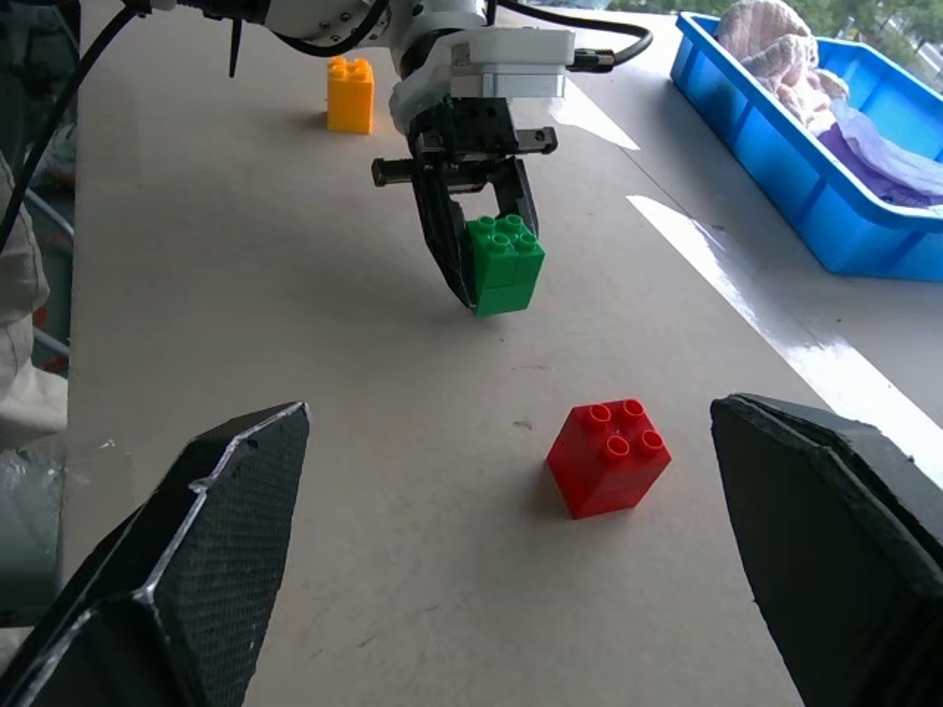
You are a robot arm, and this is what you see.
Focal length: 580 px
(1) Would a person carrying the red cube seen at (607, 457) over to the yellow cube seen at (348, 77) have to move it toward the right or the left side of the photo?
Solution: left
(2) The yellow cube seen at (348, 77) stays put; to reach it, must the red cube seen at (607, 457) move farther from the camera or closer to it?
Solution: farther
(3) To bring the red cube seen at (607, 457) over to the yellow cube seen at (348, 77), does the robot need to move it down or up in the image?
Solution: up
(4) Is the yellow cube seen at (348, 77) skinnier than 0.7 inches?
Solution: no
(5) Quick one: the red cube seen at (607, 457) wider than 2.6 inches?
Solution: no
